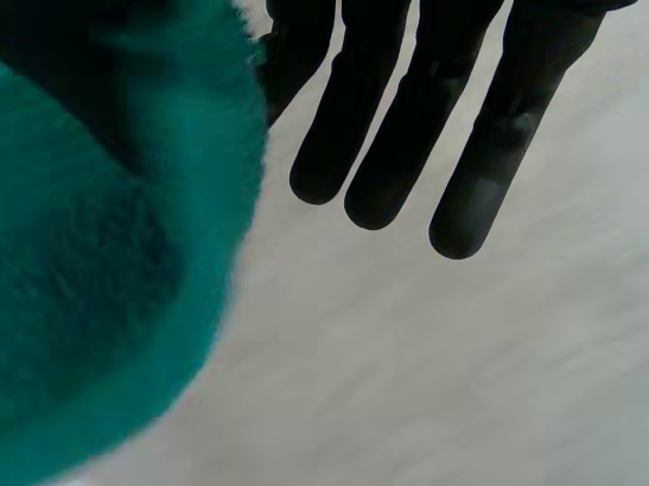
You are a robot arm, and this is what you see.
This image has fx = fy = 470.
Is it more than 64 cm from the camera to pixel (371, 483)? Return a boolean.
False

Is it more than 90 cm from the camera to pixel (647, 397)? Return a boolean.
False

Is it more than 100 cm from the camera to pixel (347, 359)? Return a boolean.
False

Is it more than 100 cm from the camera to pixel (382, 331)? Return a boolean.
False

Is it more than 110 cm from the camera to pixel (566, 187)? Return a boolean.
False

